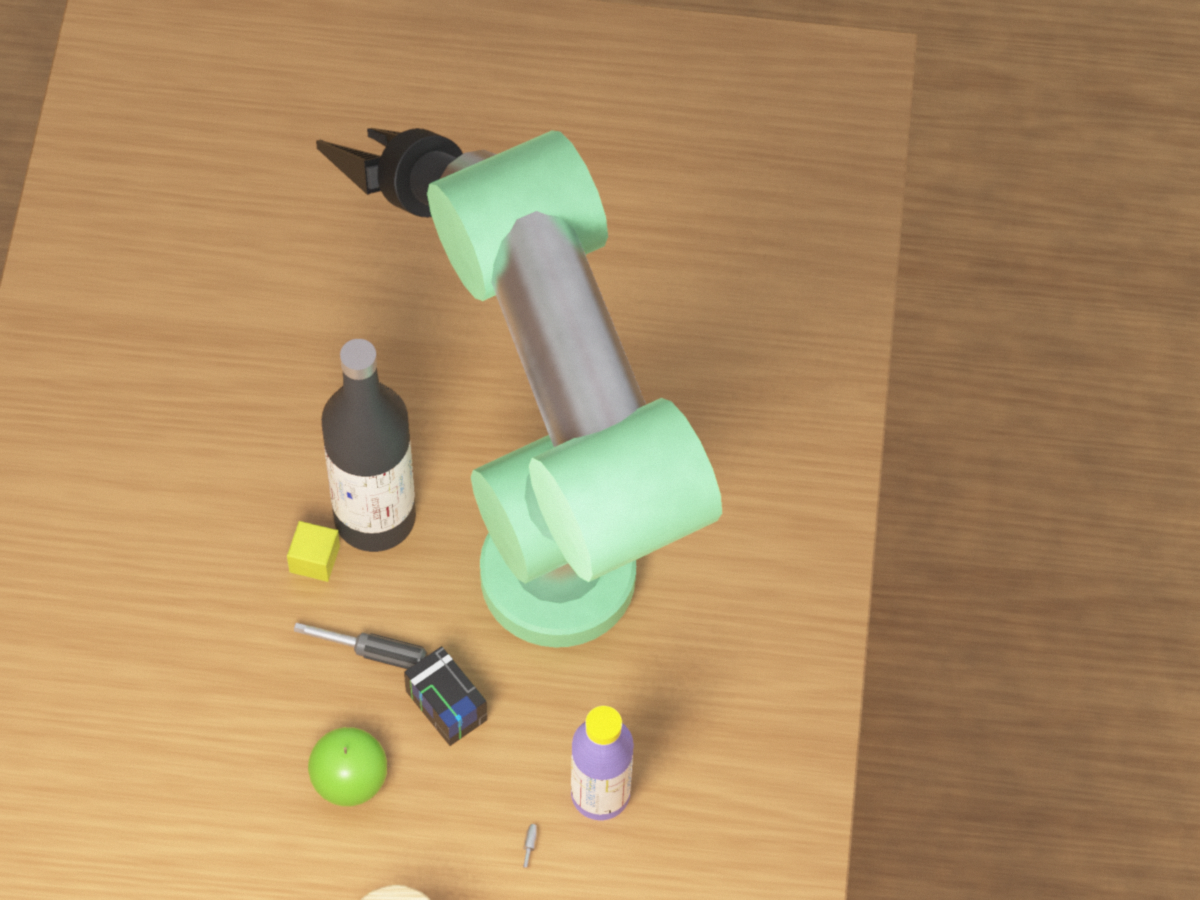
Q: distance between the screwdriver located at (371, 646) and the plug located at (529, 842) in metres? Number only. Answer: 0.23
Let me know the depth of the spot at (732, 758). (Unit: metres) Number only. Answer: 2.81
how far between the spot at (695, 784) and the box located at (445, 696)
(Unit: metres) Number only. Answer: 0.23
